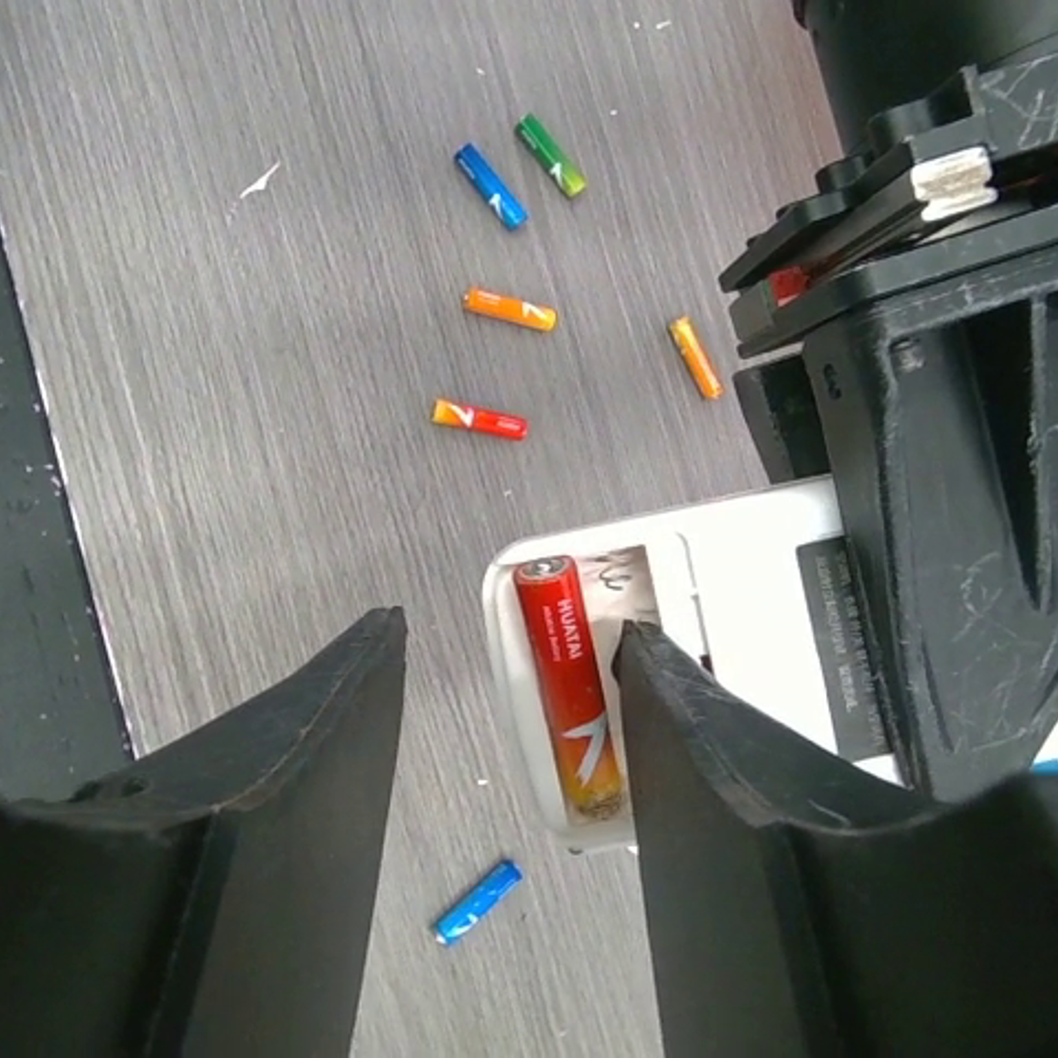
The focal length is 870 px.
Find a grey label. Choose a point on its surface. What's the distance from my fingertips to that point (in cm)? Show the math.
Where the fingertips would meet: pixel (509, 632), depth ≈ 14.9 cm
Grey label: pixel (827, 583), depth ≈ 13.4 cm
Forward = object depth - fingertip depth = 13.4 - 14.9 = -1.5 cm
Right of the fingertips ≈ 5.0 cm
Down from the fingertips ≈ -1.0 cm
Straight-line distance = √(forward² + right² + down²) = √((-1.5)² + 5.0² + (-1.0)²) = 5.3 cm
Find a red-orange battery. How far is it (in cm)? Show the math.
Pixel: (549, 585)
Edges: (542, 561), (599, 817)
Size in pixels = √((599 - 542)² + (817 - 561)²) = 262 px
Real size ≈ 4.3 cm
Distance = focal length · real size / size in pixels = 870 · 4.3 / 262 = 14.3 cm
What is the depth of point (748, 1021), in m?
0.074
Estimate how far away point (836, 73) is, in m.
0.134
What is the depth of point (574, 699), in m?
0.135
